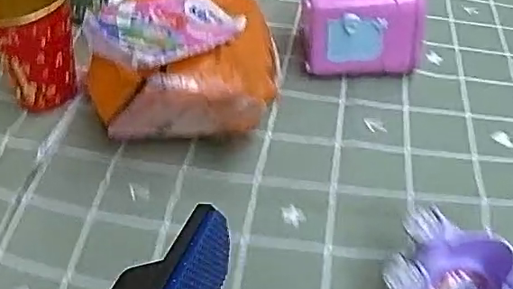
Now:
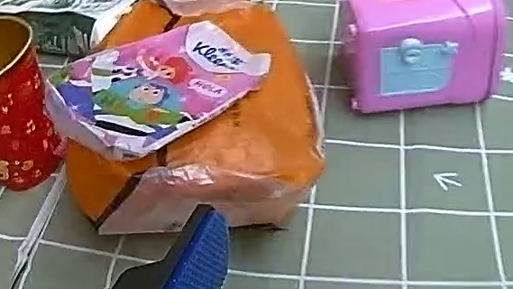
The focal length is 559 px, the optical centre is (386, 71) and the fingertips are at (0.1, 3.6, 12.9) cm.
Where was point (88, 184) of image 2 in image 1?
[106, 90]
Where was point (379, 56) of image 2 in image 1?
[327, 27]
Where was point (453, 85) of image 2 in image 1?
[384, 55]
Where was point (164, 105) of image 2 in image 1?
[168, 39]
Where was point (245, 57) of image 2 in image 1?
[227, 19]
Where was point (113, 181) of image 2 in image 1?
[126, 85]
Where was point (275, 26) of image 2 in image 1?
[251, 3]
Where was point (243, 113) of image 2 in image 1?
[223, 53]
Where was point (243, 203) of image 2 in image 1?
[219, 108]
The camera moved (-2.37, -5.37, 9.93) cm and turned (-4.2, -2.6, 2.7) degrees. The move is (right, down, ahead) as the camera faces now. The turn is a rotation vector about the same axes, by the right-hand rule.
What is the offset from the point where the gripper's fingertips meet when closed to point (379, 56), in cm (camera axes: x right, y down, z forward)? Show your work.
In image 1: (327, 27)
Lens distortion: small
Without the rotation = (327, 27) rotated by (4.2, 2.6, -2.7) degrees = (349, -12)
Parallax in y = -12 - 56 = -68 px
Pixels from centre = -12 - 71 = -83 px
Depth = (focal length × move down - pixels from centre × move ahead) / parallax = (559 × (-5.37) - (-83) × 9.93) / (-68) = (-3001.83 - (-824.19)) / (-68) = -2177.64 / (-68) = 32.0 cm
Right of the camera = (x - centre x) × depth / focal length = (379 - 386) × 32.0 / 559 = -0.4 cm
Down from the camera = (y - centre y) × depth / focal length = (56 - 71) × 32.0 / 559 = -0.9 cm
Offset = (right, down, depth) - fingertips = (-0.4, -0.9, 32.0) - (0.1, 3.6, 12.9) = (-0.5, -4.5, 19.1) cm
Would the fingertips close on that exact spot? no
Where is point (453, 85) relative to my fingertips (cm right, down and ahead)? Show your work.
In image 1: (384, 55)
Lens distortion: small
Without the rotation = (384, 55) rotated by (4.2, 2.6, -2.7) degrees = (408, 13)
Parallax in y = 13 - 85 = -72 px
Pixels from centre = 13 - 71 = -58 px
Depth = (focal length × move down - pixels from centre × move ahead) / parallax = (559 × (-5.37) - (-58) × 9.93) / (-72) = (-3001.83 - (-575.94)) / (-72) = -2425.89 / (-72) = 33.7 cm
Right of the camera = (x - centre x) × depth / focal length = (453 - 386) × 33.7 / 559 = 4.0 cm
Down from the camera = (y - centre y) × depth / focal length = (85 - 71) × 33.7 / 559 = 0.8 cm
Offset = (right, down, depth) - fingertips = (4.0, 0.8, 33.7) - (0.1, 3.6, 12.9) = (3.9, -2.8, 20.8) cm
Would the fingertips close on that exact spot? no
